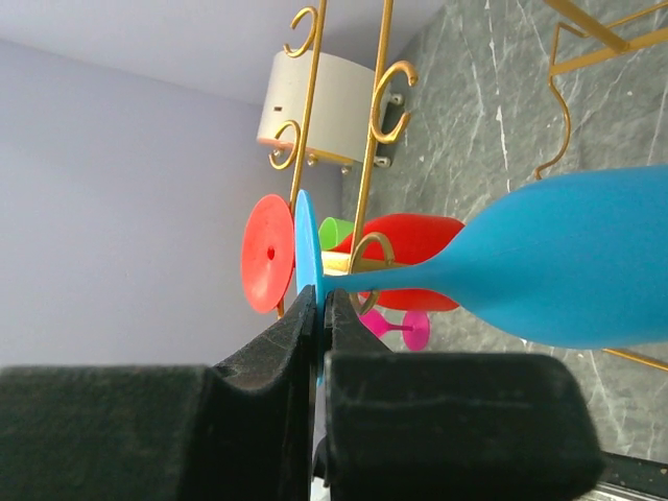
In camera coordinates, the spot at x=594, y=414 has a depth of 402 millimeters.
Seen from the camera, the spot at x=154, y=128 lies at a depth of 899 millimeters.
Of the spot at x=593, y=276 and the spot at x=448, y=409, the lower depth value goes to the spot at x=448, y=409.
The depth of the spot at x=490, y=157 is 581 millimeters.
